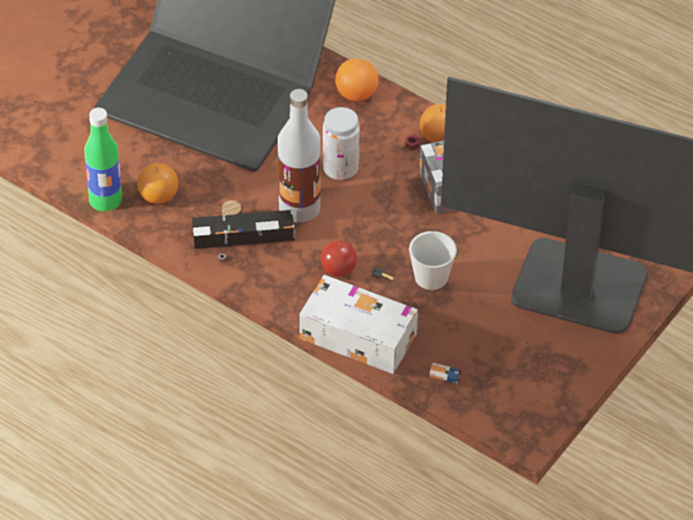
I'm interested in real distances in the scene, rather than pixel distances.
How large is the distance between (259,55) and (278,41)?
0.049 m

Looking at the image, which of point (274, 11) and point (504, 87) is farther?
point (504, 87)

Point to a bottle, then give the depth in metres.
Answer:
[299,162], 4.987 metres

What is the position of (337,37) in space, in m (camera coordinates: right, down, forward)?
(-0.021, -0.502, 6.259)

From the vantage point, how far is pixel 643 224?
4.830 metres

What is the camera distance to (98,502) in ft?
17.849

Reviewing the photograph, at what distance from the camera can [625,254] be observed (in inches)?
193.10

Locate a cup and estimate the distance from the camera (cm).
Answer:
(432, 258), 503.7 cm

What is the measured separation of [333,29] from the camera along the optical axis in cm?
627.5

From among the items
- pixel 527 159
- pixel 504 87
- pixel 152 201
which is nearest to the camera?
pixel 527 159

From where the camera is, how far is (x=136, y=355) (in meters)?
5.674

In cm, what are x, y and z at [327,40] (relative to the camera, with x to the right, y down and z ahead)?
(-4.2, -49.5, 625.4)

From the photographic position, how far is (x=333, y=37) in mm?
6259

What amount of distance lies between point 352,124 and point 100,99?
0.526m

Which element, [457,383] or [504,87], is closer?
[457,383]

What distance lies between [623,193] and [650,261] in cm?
16.9

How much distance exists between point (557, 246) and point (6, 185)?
1.442 metres

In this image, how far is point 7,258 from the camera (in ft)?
19.149

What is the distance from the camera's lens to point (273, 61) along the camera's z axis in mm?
5332
